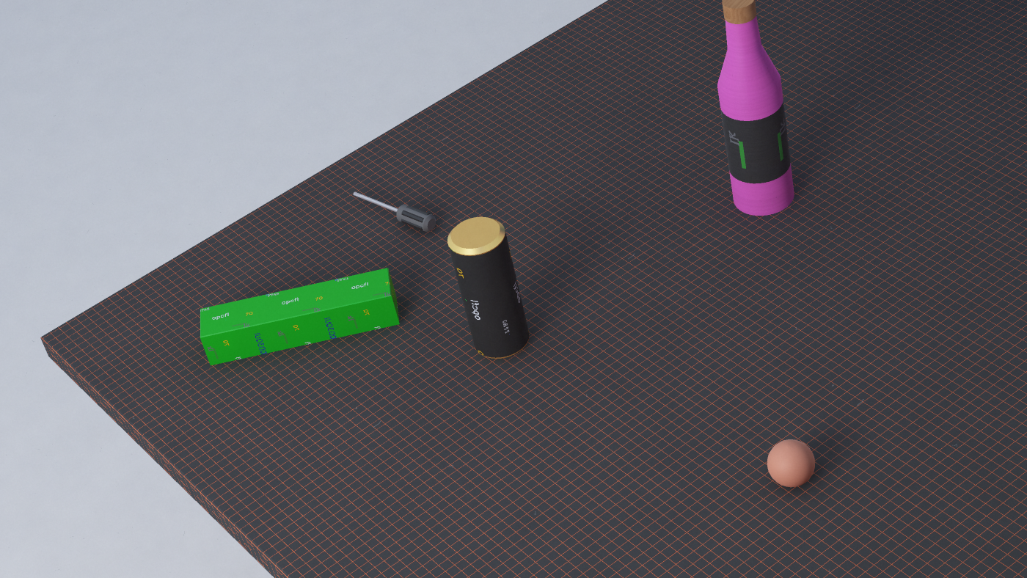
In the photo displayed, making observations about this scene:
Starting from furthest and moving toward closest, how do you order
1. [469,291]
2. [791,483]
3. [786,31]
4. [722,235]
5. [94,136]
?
[94,136] > [786,31] > [722,235] > [469,291] > [791,483]

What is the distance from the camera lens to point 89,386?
1992mm

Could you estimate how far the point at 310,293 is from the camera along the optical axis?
1.97m

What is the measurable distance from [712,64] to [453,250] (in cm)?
50.9

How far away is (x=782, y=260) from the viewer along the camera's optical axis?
76.35 inches

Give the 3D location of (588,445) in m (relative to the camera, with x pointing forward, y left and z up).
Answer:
(1.797, -0.066, -0.138)

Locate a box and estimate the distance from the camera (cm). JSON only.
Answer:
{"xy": [298, 316], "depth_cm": 194.8}

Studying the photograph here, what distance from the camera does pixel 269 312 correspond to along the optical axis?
1.96 metres

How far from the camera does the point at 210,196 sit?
10.961 feet

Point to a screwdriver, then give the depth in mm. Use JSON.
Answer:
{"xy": [408, 214], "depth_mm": 2071}

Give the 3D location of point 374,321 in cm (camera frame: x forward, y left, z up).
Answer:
(196.3, 13.4, -3.1)

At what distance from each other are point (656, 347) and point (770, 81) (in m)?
0.27

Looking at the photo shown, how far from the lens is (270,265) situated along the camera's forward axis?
6.817 ft

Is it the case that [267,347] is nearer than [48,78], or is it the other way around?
[267,347]

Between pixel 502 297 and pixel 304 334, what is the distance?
0.22m

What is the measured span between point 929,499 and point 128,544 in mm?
1392

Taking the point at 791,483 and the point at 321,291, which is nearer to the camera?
the point at 791,483

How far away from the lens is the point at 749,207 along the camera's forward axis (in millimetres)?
1995

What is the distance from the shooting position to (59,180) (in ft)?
11.34
